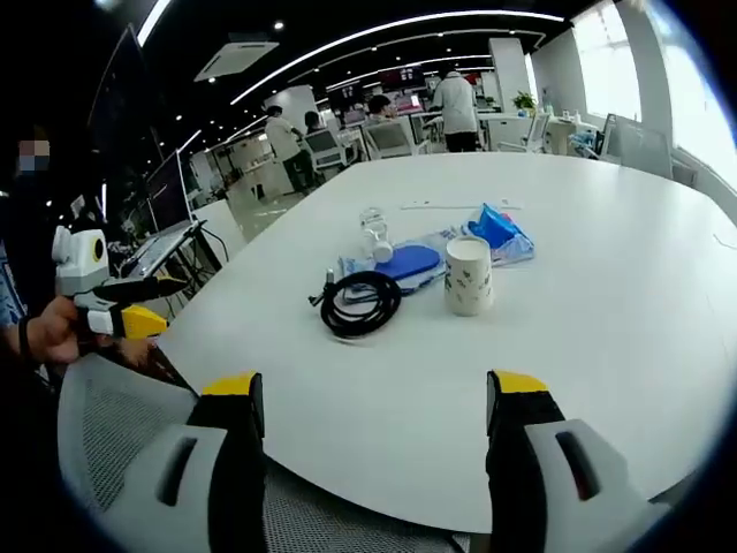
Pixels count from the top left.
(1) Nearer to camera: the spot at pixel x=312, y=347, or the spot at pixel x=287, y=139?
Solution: The spot at pixel x=312, y=347 is nearer the lens.
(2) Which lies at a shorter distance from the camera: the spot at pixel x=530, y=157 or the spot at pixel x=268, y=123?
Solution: The spot at pixel x=530, y=157 is the nearer one.
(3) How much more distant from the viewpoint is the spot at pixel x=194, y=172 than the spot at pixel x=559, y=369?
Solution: Something like 3.97 m.
